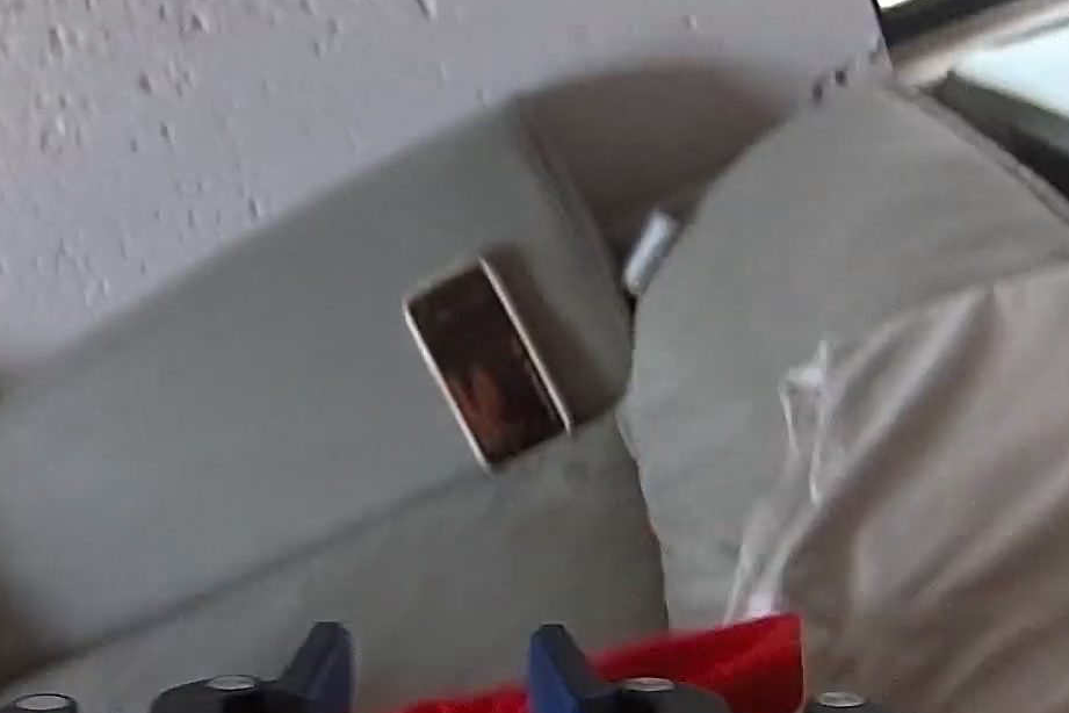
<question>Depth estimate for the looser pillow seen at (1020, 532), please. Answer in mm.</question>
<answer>237 mm</answer>
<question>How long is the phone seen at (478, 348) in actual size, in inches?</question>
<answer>5.9 in</answer>
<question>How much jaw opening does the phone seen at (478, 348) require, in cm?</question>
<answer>8.1 cm</answer>
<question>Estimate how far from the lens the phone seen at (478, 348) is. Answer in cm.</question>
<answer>67.6 cm</answer>
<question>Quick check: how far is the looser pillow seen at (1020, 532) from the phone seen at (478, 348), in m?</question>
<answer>0.479 m</answer>
